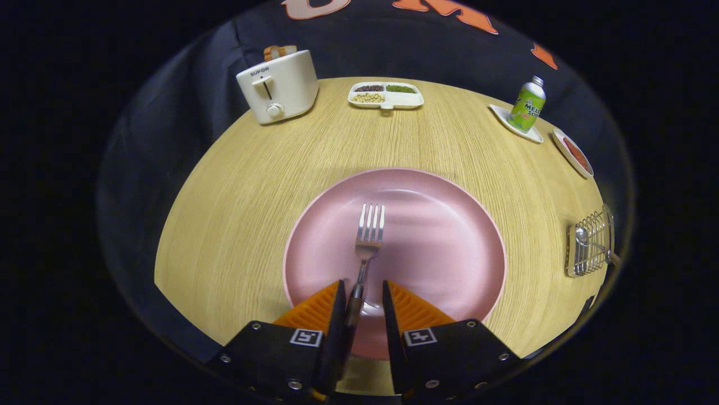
Between the white divided dish at 385,94 and the pink plate at 443,248, which is at greater depth?
When the white divided dish at 385,94 and the pink plate at 443,248 are compared by camera distance, the farther is the white divided dish.
Between the silver fork at 369,235 and the round wooden table at 235,214, which is at greater depth?
When the silver fork at 369,235 and the round wooden table at 235,214 are compared by camera distance, the farther is the round wooden table.
Between the cream toaster at 278,85 and pixel 415,226, which is at greater depth?
When the cream toaster at 278,85 and pixel 415,226 are compared by camera distance, the farther is the cream toaster at 278,85.
Between pixel 319,129 and pixel 403,238, which is at greater depth?
When pixel 319,129 and pixel 403,238 are compared by camera distance, the farther is pixel 319,129.
Between pixel 329,191 and pixel 424,110, which is at greater depth?
When pixel 329,191 and pixel 424,110 are compared by camera distance, the farther is pixel 424,110.
